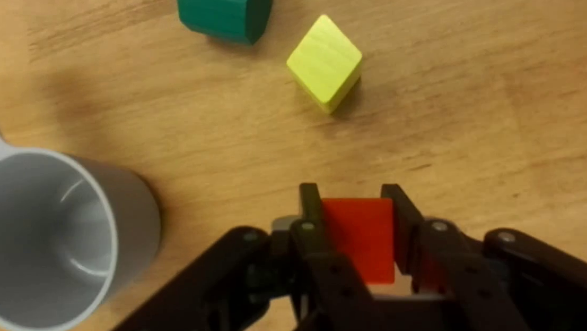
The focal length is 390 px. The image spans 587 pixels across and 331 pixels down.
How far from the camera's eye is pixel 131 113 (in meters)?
0.229

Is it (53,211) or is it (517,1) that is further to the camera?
(53,211)

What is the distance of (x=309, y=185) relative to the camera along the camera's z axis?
0.164 metres

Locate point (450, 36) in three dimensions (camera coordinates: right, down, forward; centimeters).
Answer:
(8.1, -6.7, 20.4)

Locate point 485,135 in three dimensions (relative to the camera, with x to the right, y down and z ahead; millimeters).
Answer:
(98, -15, 202)

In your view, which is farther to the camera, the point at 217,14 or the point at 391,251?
the point at 217,14

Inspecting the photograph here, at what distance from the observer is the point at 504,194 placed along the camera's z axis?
0.657 feet

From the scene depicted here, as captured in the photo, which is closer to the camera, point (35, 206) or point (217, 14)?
point (217, 14)

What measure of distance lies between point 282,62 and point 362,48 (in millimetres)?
44

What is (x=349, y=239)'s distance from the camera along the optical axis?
152 mm

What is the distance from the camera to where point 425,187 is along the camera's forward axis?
20.6cm

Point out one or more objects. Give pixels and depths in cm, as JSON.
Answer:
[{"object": "small yellow wooden cube-like block", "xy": [323, 60], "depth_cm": 17.8}, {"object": "small red cube-shaped block", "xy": [368, 232], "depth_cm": 15.2}, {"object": "green many-sided block", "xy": [216, 3], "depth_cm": 18.5}, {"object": "round light grey long-handled cup", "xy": [135, 214], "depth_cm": 18.8}]

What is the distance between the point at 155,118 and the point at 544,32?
0.695ft

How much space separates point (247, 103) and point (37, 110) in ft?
0.446

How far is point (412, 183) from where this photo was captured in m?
0.207

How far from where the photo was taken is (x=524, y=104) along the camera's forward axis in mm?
199

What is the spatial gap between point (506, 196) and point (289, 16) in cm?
14.8

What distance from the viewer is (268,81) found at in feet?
0.714
